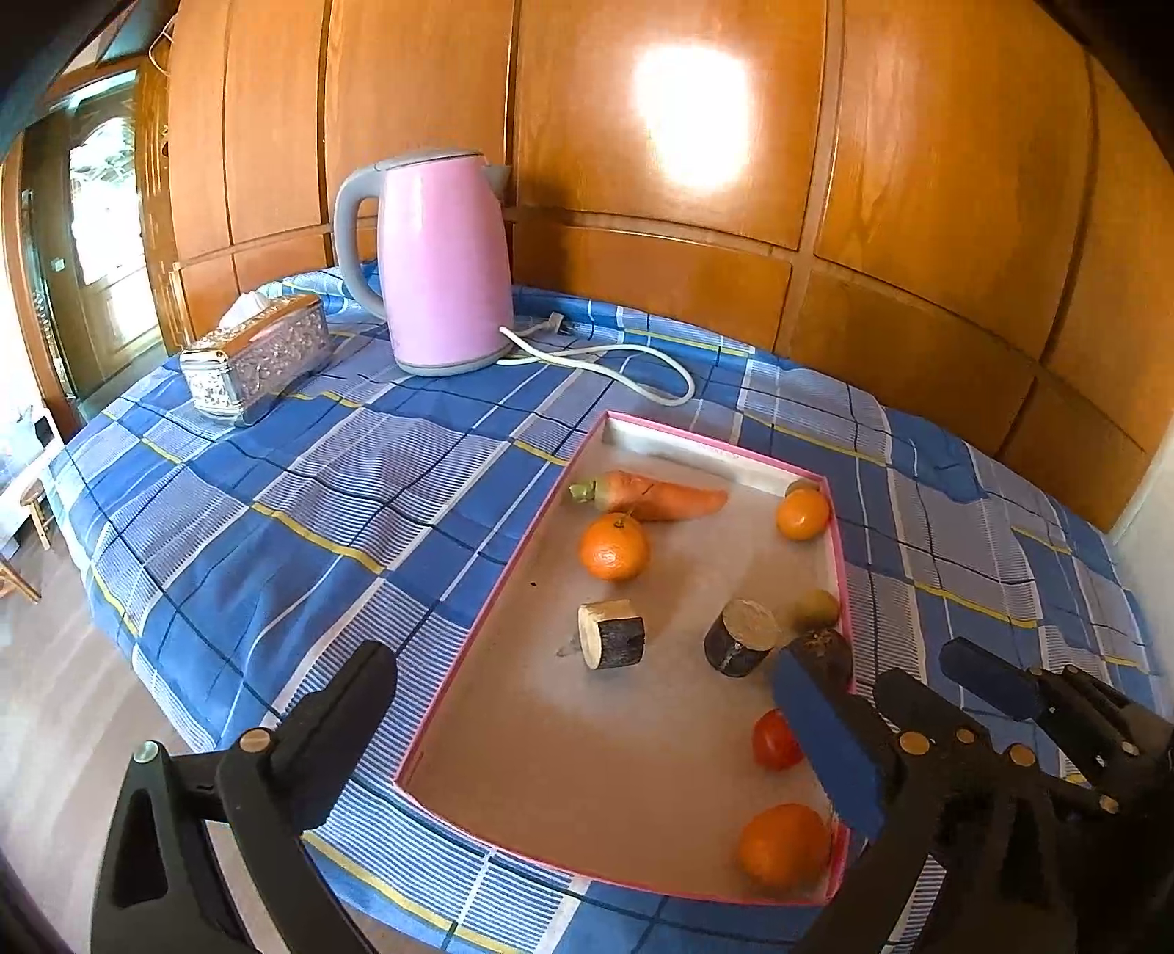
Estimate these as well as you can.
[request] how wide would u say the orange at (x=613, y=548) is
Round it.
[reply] 0.04m
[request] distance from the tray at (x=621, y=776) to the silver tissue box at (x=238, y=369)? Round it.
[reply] 0.48m
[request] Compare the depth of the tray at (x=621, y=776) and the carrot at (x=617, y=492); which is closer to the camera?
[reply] the tray
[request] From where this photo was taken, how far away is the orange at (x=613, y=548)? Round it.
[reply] 0.24m
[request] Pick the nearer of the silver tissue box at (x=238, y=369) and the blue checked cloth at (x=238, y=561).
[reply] the blue checked cloth
